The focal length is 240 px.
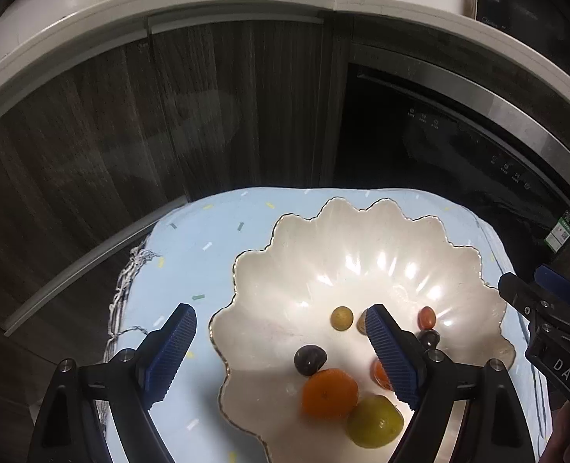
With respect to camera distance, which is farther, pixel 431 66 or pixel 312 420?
pixel 431 66

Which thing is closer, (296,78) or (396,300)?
(396,300)

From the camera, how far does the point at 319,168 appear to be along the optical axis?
0.688 meters

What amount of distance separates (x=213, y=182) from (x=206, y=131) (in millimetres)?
116

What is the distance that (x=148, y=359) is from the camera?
63 mm

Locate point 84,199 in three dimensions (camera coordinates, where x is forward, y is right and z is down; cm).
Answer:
(28.5, -32.6, -5.8)

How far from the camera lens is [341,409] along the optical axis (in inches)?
5.59

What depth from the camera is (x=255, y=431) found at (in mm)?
118

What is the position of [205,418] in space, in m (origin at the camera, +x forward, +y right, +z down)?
(0.159, -0.072, 0.169)

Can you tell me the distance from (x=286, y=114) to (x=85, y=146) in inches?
15.90

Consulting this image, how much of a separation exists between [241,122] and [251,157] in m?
0.089

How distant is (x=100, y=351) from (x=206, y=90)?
2.318 ft

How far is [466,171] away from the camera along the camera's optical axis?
0.359 m

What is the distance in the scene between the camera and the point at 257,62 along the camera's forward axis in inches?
14.04

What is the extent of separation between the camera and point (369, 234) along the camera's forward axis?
0.847 feet

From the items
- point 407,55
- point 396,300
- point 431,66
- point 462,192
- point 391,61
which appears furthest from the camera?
point 462,192

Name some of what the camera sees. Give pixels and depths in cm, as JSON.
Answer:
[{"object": "small tan fruit", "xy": [342, 318], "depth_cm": 21.0}, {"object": "yellow-green citrus", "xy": [375, 421], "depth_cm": 12.4}, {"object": "dark plum", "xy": [309, 360], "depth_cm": 17.9}, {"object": "pale blue cloth", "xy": [190, 257], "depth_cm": 28.0}, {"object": "red cherry tomato", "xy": [426, 317], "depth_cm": 20.8}, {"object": "white scalloped bowl", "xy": [283, 220], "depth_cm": 23.3}]

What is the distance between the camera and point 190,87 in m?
0.311
